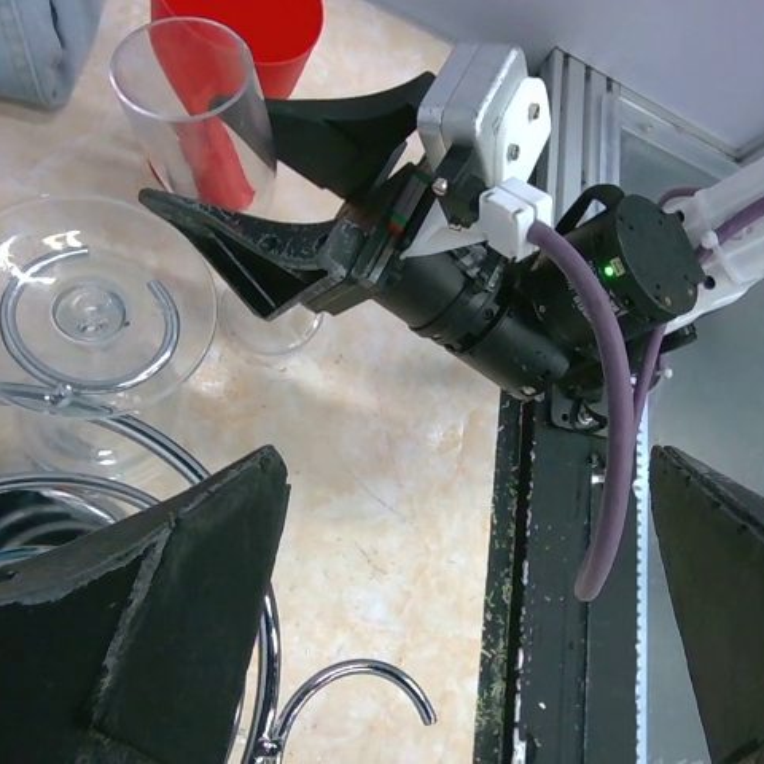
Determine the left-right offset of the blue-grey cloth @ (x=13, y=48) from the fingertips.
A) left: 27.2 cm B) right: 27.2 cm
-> A
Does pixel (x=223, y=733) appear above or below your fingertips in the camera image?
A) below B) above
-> A
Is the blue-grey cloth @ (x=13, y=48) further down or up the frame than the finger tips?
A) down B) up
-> B
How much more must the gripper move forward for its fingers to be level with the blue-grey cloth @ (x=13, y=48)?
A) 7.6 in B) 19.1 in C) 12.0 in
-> C
